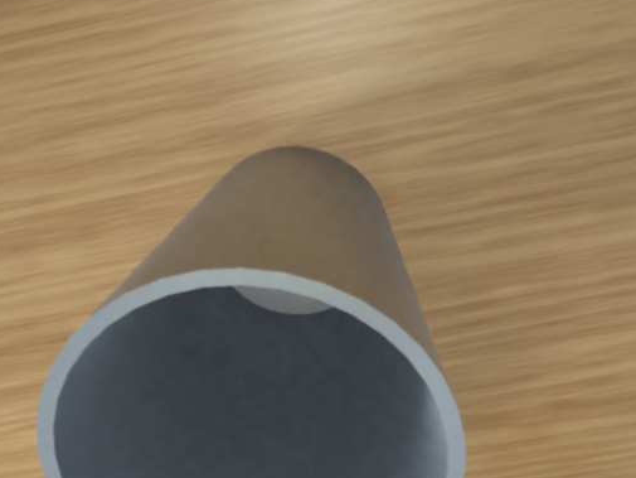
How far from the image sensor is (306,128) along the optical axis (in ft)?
0.73

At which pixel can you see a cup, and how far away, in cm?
(258,395), 20.8 cm

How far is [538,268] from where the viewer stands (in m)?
0.23

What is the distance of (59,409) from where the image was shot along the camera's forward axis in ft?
0.47

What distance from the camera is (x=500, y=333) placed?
24.3cm

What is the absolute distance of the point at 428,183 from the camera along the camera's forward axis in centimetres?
22.6

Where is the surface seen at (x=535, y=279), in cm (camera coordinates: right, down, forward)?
(6.3, 1.2, 23.6)

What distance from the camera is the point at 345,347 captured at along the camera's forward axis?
21.8 cm

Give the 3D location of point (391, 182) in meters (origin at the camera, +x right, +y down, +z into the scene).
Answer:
(0.020, -0.016, 0.226)

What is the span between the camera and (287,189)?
178 mm

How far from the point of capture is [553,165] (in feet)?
0.73
